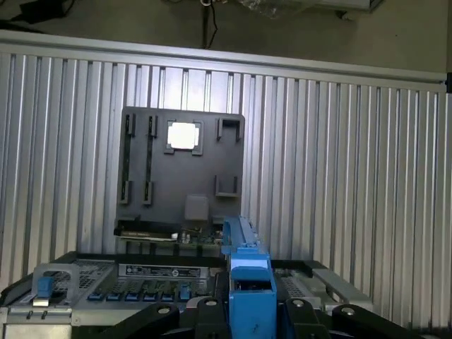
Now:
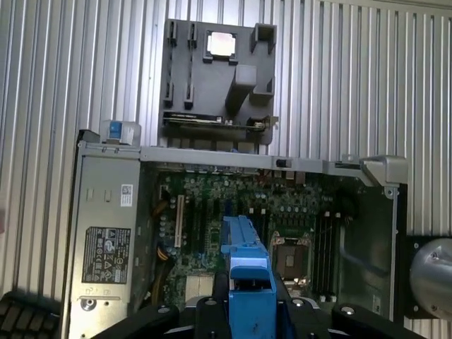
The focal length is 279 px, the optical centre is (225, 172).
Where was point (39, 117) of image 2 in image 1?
out of view
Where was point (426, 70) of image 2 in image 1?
[410, 150]
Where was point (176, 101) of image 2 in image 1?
[133, 201]
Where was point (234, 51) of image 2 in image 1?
[197, 143]
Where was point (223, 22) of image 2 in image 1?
[187, 105]
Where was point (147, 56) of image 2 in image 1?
[103, 148]
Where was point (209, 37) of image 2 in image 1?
[169, 128]
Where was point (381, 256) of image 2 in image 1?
out of view
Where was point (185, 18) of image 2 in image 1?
[145, 103]
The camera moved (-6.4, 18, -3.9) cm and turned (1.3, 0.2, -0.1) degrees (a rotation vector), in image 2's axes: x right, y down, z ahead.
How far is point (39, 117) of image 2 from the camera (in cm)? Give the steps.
Match in image 1: out of view, so can't triangulate
Depth by eye ≈ 47.6 cm
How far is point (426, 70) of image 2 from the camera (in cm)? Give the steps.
Match in image 1: (410, 150)
Lens distortion: small
With the camera's turn undone = (410, 150) rotated by (-1.3, -0.2, 0.1) degrees = (408, 157)
Disparity in y = 157 − 70 = 87 px
Pixels from centre = 157 − 172 = -15 px
Depth = (focal length × move down − pixels from centre × move ahead) ÷ disparity = (279 × 18 − (-15) × (-3.9)) ÷ 87 = (5022 − 58.5) ÷ 87 = 4963.5 ÷ 87 = 57.1 cm
